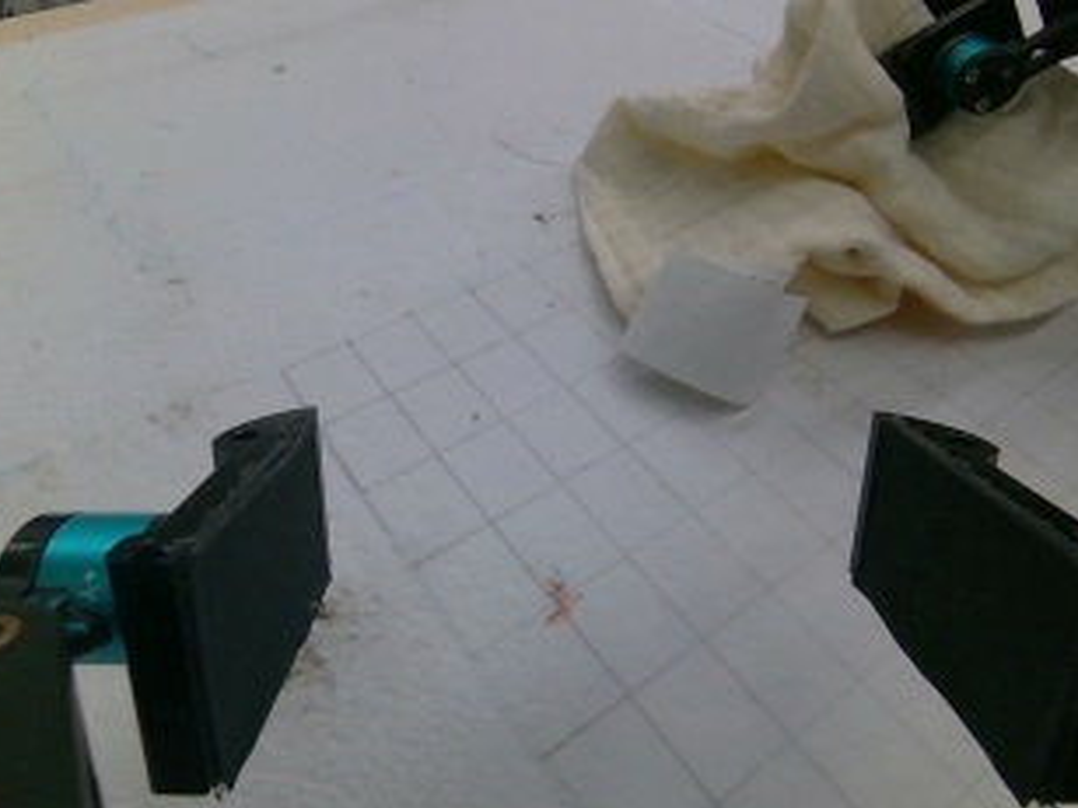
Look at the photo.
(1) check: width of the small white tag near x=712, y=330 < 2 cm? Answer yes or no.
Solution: no
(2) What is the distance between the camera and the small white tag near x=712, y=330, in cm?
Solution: 19.3 cm from the camera.
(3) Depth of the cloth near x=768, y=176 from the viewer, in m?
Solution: 0.226 m, roughly.
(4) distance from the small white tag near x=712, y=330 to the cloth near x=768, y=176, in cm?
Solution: Looks like 6.5 cm.
